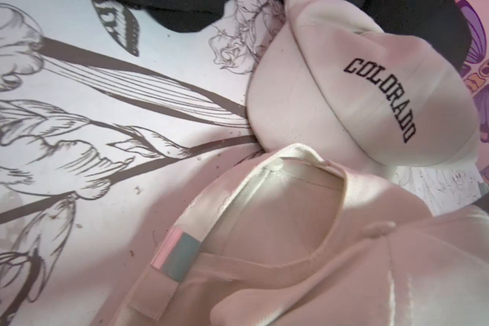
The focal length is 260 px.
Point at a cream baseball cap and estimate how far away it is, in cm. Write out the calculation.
Location: (355, 91)
Endpoints: (259, 64), (477, 114)
Apparent span = sqrt((477 - 259)^2 + (114 - 64)^2) = 224 px
Physical span: about 18.2 cm
Depth = focal length * physical span / apparent span = 260 * 18.2 / 224 = 21.1 cm
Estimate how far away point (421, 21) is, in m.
0.292
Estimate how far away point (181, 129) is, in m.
0.164
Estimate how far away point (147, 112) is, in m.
0.154
